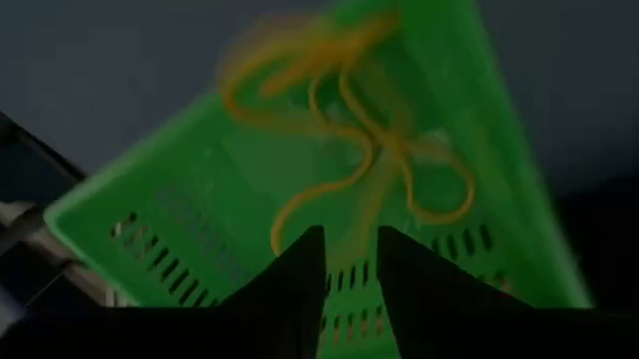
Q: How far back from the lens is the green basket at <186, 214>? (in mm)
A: Maybe 167mm.
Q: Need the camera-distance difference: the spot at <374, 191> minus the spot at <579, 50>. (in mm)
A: About 44mm further away.
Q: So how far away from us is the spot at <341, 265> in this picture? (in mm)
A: 173mm or so.
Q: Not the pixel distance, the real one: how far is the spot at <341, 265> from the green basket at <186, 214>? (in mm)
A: I get 82mm.
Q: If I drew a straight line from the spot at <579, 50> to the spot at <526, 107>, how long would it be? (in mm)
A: Best guess: 23mm.
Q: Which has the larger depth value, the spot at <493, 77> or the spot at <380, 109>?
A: the spot at <380, 109>
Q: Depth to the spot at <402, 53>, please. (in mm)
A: 119mm from the camera.
